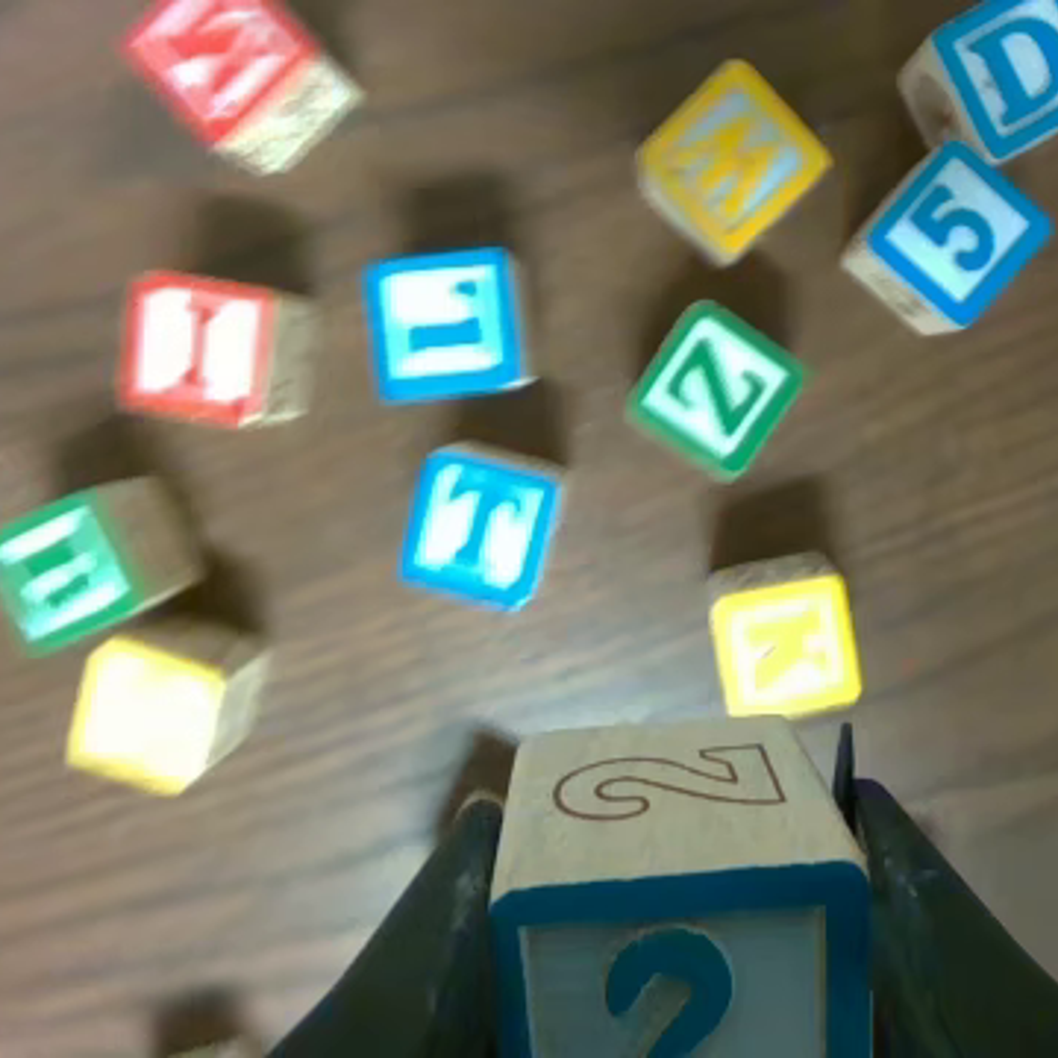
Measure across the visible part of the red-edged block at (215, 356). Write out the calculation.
Physical size ~ 3.1 cm
Opposite edges: (205, 420), (228, 284)
Size in the image = sqrt((228 - 205)**2 + (420 - 284)**2) = 138 px
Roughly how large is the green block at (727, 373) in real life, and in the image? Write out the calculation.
Physical size ~ 3.1 cm
Opposite edges: (677, 448), (756, 331)
Size in the image = sqrt((756 - 677)**2 + (448 - 331)**2) = 141 px
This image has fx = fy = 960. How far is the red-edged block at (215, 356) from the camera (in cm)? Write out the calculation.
Distance = focal length * physical size / size in the image = 960 * 3.1 / 138 = 21.6 cm
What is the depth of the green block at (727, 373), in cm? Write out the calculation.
Distance = focal length * physical size / size in the image = 960 * 3.1 / 141 = 21.1 cm
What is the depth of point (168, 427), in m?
0.244
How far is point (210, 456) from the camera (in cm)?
24.5
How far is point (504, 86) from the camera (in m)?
0.232
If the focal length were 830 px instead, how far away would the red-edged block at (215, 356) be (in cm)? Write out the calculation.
Distance = focal length * physical size / size in the image = 830 * 3.1 / 138 = 18.6 cm
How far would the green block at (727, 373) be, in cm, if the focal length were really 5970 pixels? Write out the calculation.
Distance = focal length * physical size / size in the image = 5970 * 3.1 / 141 = 131.3 cm
